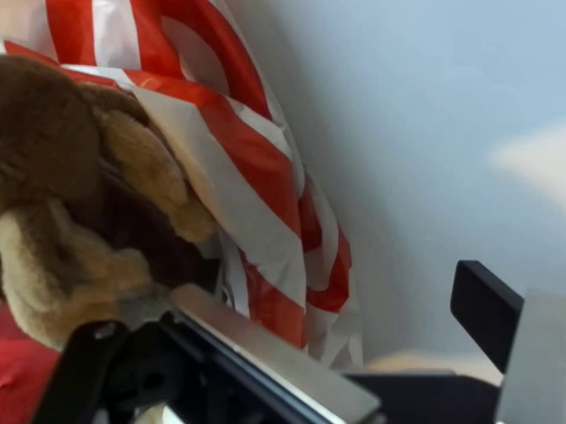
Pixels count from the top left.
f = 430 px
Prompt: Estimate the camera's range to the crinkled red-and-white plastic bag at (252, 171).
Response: 15 cm.

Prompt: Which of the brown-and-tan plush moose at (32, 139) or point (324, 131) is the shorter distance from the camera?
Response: The brown-and-tan plush moose at (32, 139).

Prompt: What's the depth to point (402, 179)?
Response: 20 cm.

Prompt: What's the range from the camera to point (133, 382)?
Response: 10 cm.

